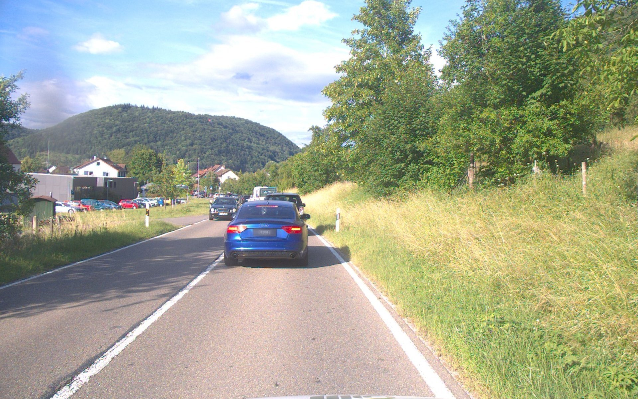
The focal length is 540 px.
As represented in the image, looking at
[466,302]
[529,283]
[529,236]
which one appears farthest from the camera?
[529,236]

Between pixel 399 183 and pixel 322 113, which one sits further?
pixel 322 113

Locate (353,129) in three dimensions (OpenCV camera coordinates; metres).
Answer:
(1.89, -4.10, 34.52)

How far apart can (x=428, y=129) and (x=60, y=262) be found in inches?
831

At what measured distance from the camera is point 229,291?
28.6 feet

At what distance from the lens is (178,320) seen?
262 inches

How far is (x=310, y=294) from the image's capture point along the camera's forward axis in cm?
844

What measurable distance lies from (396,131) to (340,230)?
30.0ft

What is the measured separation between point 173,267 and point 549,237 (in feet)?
24.5

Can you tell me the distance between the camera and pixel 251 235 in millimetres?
10630

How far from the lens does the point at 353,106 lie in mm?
35062

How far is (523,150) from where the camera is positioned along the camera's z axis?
1579 cm

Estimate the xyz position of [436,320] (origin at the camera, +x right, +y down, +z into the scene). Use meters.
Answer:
(1.32, 1.39, 6.32)

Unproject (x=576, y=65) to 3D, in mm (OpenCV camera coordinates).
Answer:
(8088, -3991, 17220)

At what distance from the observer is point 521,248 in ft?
27.4

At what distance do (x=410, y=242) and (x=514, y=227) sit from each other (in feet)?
8.76

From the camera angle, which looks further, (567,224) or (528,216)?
(528,216)

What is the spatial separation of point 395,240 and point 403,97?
15.9m

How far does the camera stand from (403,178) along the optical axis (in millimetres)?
29094

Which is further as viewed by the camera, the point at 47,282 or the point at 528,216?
the point at 528,216

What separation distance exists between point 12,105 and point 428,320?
31.5 ft

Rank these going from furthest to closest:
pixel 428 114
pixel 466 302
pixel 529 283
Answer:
pixel 428 114 > pixel 529 283 > pixel 466 302

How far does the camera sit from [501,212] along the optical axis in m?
13.7
